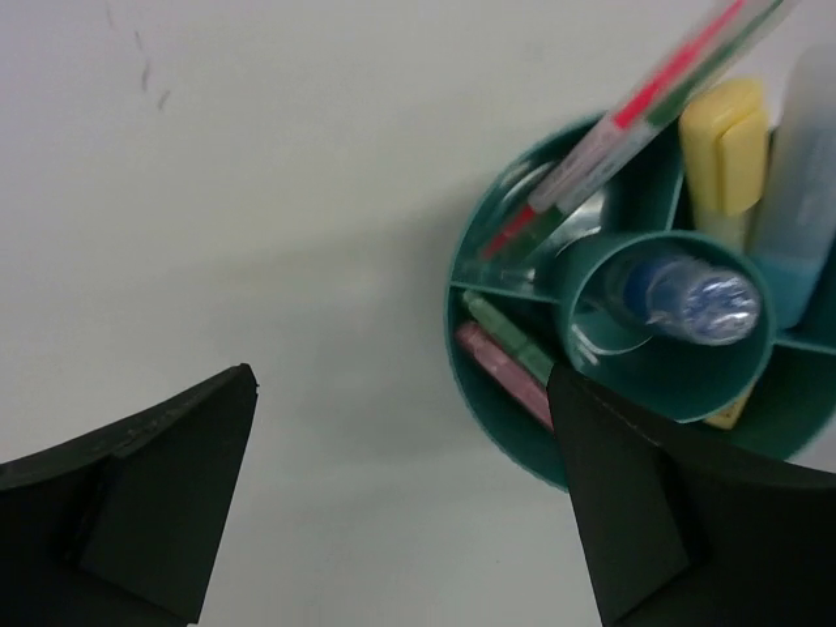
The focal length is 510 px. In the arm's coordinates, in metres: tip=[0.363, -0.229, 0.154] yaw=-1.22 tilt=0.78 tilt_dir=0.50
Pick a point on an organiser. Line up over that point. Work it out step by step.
Organiser: pixel (519, 439)
Where the gripper would land: (447, 320)
Offset right in the picture ≈ 0.037 m
Offset up in the picture ≈ -0.040 m
Picture right, in the arm's axes = (cos(yaw), sin(yaw)) = (cos(-1.22), sin(-1.22)) = (0.344, -0.939)
Picture up, in the arm's axes = (-sin(yaw), cos(yaw)) = (0.939, 0.344)
Move = offset right × picture right + offset up × picture up = 0.037 × (0.344, -0.939) + (-0.040) × (0.939, 0.344) = (-0.025, -0.049) m
Goal = tip + move = (0.363, -0.229) + (-0.025, -0.049) = (0.338, -0.278) m
Distance to move = √((-0.025)² + (-0.049)²) = 0.055 m
Lined up already (within 0.02 m)? 0.055 ≥ 0.02, so no
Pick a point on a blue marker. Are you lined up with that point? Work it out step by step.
Blue marker: pixel (690, 298)
Where the gripper would land: (447, 320)
Offset right in the picture ≈ 0.078 m
Offset up in the picture ≈ 0.025 m
Picture right, in the arm's axes = (cos(yaw), sin(yaw)) = (cos(-1.22), sin(-1.22)) = (0.344, -0.939)
Picture up, in the arm's axes = (-sin(yaw), cos(yaw)) = (0.939, 0.344)
Move = offset right × picture right + offset up × picture up = 0.078 × (0.344, -0.939) + 0.025 × (0.939, 0.344) = (0.050, -0.065) m
Goal = tip + move = (0.363, -0.229) + (0.050, -0.065) = (0.413, -0.294) m
Distance to move = √(0.050² + (-0.065)²) = 0.082 m
Lined up (within 0.02 m)? 0.082 ≥ 0.02, so no
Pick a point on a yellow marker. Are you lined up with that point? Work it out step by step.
Yellow marker: pixel (723, 144)
Where the gripper would land: (447, 320)
Offset right in the picture ≈ 0.097 m
Offset up in the picture ≈ 0.070 m
Picture right, in the arm's axes = (cos(yaw), sin(yaw)) = (cos(-1.22), sin(-1.22)) = (0.344, -0.939)
Picture up, in the arm's axes = (-sin(yaw), cos(yaw)) = (0.939, 0.344)
Move = offset right × picture right + offset up × picture up = 0.097 × (0.344, -0.939) + 0.070 × (0.939, 0.344) = (0.099, -0.067) m
Goal = tip + move = (0.363, -0.229) + (0.099, -0.067) = (0.462, -0.296) m
Distance to move = √(0.099² + (-0.067)²) = 0.120 m
Lined up (within 0.02 m)? 0.120 ≥ 0.02, so no
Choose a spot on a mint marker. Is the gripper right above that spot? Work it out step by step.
Mint marker: pixel (798, 197)
Where the gripper would land: (447, 320)
Offset right in the picture ≈ 0.125 m
Offset up in the picture ≈ 0.054 m
Picture right, in the arm's axes = (cos(yaw), sin(yaw)) = (cos(-1.22), sin(-1.22)) = (0.344, -0.939)
Picture up, in the arm's axes = (-sin(yaw), cos(yaw)) = (0.939, 0.344)
Move = offset right × picture right + offset up × picture up = 0.125 × (0.344, -0.939) + 0.054 × (0.939, 0.344) = (0.094, -0.099) m
Goal = tip + move = (0.363, -0.229) + (0.094, -0.099) = (0.457, -0.328) m
Distance to move = √(0.094² + (-0.099)²) = 0.137 m
Lined up (within 0.02 m)? 0.137 ≥ 0.02, so no
